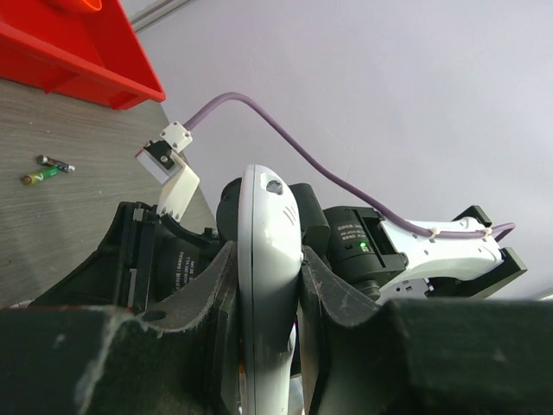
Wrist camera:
<question>i need the depth for pixel (74, 156)
Give it in millimeters.</question>
<answer>About 421 millimeters.</answer>
<question>Depth check: which is nearer the camera, pixel (120, 316) or pixel (288, 116)?</question>
<answer>Pixel (120, 316).</answer>
<question>depth of pixel (346, 72)
Give it in millimeters.</question>
<answer>About 778 millimeters.</answer>
<question>how far between pixel (288, 116) and pixel (346, 72)
Give it in millimeters.</question>
<answer>About 167 millimeters.</answer>
